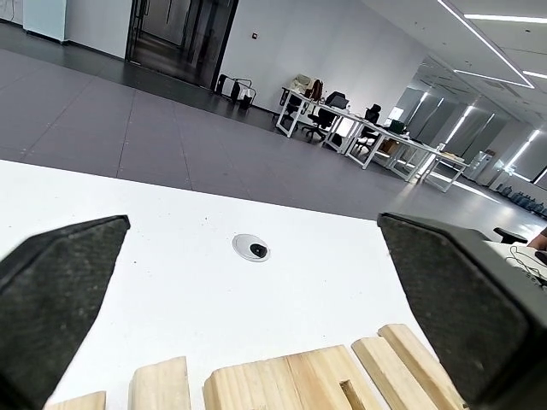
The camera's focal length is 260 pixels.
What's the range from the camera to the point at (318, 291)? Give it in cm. 36.1 centimeters.
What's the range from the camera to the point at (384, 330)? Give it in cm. 31.5 centimeters.
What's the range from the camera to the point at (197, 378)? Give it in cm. 21.1 centimeters.
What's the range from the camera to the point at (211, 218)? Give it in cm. 40.9 centimeters.
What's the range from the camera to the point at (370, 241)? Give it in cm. 57.2 centimeters.
